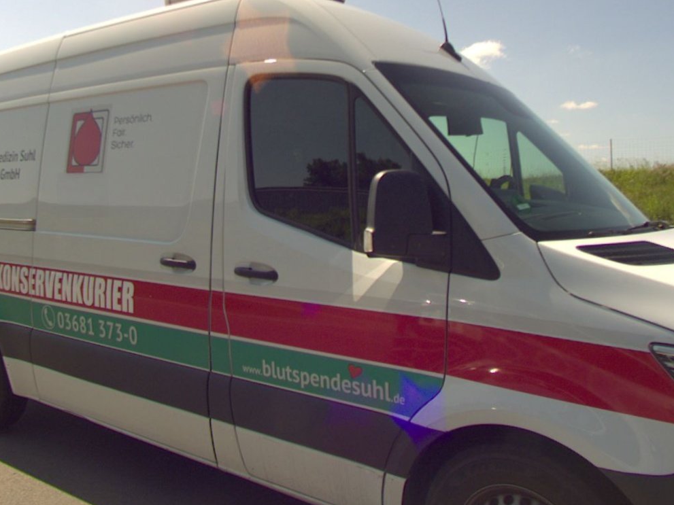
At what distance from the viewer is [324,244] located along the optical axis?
13.0 feet

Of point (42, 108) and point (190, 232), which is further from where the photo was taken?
point (42, 108)

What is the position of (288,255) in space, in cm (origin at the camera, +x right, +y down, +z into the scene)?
(-26, 1, 361)

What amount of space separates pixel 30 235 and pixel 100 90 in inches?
48.4

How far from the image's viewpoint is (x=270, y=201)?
513 cm

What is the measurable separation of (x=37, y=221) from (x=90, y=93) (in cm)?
91

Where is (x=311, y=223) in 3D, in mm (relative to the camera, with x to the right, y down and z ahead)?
(-187, -201, 4767)

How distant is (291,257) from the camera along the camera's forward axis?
360 centimetres

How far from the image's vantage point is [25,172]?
158 inches

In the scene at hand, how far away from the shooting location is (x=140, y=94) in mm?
4682

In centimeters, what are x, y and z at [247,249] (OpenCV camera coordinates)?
(-48, -1, 356)

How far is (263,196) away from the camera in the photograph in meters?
5.09

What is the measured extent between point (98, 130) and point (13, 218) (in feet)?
2.76

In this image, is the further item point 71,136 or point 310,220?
point 310,220

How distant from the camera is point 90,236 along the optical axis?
4443 millimetres

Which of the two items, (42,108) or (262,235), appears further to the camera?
(42,108)

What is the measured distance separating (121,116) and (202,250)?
4.77 feet

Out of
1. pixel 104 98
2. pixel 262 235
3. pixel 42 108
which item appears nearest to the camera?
pixel 262 235

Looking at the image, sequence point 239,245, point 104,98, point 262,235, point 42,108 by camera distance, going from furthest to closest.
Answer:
point 104,98 > point 42,108 > point 262,235 > point 239,245

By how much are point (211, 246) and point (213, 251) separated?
0.30 ft

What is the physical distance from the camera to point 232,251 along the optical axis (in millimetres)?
3486

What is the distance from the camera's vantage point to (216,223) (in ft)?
12.6

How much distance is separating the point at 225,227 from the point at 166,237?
44 cm
